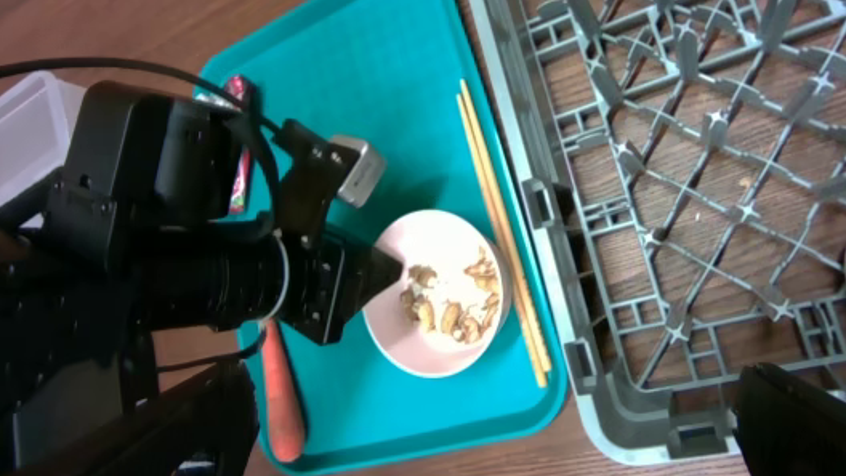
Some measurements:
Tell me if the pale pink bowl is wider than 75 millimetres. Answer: yes
